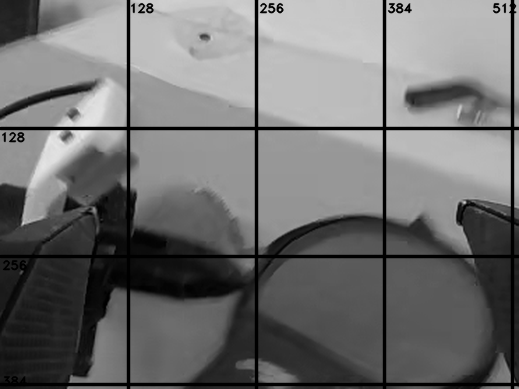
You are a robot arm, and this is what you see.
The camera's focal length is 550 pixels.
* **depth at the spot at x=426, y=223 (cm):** 46.8
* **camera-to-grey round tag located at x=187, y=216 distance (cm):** 40.6
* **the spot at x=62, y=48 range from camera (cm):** 75.4
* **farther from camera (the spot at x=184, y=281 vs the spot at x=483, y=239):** spot at x=184, y=281
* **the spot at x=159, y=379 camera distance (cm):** 33.4
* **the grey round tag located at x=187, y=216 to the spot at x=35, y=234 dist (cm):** 32.5
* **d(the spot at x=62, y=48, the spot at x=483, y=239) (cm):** 75.8
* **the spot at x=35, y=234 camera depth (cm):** 8.2
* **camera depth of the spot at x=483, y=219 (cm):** 10.1
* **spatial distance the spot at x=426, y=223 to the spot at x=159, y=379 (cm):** 25.5
